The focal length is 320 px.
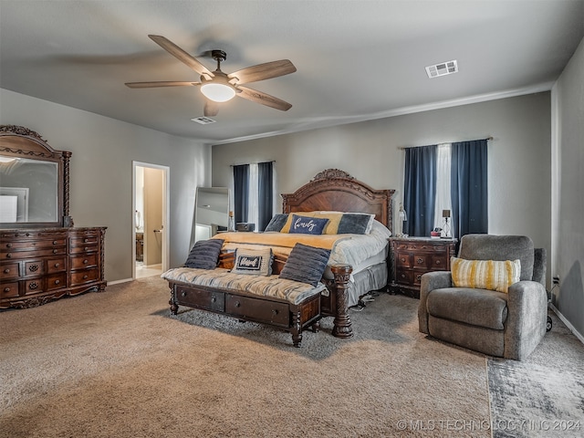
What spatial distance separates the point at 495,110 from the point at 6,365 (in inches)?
234

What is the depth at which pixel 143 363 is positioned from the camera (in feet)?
8.06

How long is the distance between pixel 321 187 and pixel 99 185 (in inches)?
146

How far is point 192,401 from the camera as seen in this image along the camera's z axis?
1.96 meters

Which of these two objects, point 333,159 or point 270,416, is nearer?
point 270,416

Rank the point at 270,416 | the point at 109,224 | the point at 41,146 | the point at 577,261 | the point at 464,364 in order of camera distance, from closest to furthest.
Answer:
the point at 270,416, the point at 464,364, the point at 577,261, the point at 41,146, the point at 109,224

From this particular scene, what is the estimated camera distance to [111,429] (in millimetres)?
1704

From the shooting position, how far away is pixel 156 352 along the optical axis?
2.65m

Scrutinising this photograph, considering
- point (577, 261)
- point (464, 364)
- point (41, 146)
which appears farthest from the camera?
point (41, 146)

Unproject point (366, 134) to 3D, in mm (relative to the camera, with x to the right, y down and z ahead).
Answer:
(1266, -1437, 5457)

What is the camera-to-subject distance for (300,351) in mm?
2658

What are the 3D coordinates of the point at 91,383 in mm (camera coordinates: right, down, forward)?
(-1352, 1112, 2164)

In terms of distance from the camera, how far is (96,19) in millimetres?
2654

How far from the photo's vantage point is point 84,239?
462 cm

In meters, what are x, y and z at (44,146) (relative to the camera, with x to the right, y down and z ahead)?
(-3.47, -1.02, 4.49)

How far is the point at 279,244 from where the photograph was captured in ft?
12.5

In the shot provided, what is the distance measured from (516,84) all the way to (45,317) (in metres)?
6.25

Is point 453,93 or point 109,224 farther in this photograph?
point 109,224

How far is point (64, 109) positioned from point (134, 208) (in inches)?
73.2

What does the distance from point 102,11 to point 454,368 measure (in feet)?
12.6

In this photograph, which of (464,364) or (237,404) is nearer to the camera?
(237,404)

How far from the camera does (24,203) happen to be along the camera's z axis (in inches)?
170

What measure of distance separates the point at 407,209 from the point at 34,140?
215 inches
